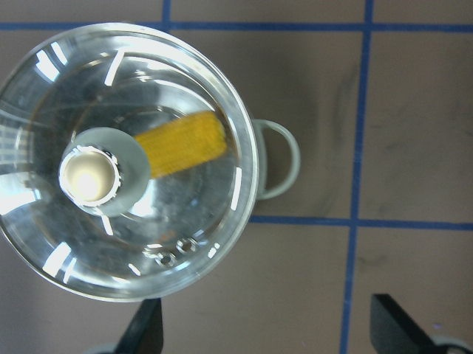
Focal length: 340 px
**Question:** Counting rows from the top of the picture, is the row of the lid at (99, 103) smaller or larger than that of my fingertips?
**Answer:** smaller

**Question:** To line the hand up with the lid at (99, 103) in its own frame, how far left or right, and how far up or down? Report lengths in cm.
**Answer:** left by 14.6 centimeters, then up by 11.3 centimeters

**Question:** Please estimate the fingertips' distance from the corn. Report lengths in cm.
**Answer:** 19.5 centimeters

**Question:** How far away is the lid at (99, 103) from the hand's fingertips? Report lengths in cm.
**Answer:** 25.8 centimeters

